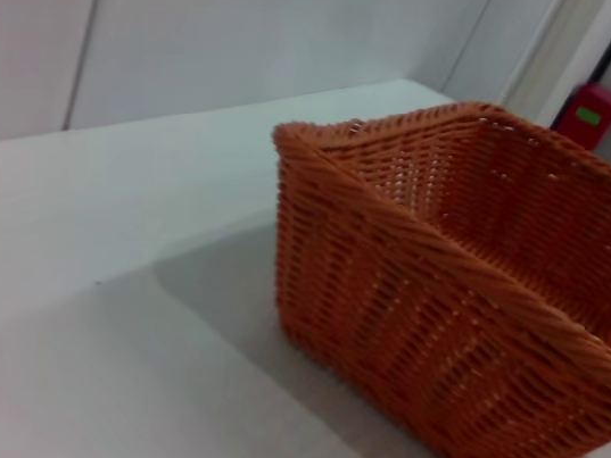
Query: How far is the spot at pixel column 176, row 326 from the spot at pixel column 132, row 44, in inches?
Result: Roughly 11.2 inches
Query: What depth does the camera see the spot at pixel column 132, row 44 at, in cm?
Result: Roughly 62.2 centimeters
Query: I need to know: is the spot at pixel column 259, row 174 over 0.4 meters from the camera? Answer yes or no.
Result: Yes
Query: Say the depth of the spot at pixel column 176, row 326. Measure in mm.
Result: Roughly 470 millimeters
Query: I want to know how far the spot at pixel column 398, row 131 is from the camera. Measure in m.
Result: Roughly 0.575 meters
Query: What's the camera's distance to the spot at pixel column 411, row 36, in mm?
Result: Roughly 1021 millimeters
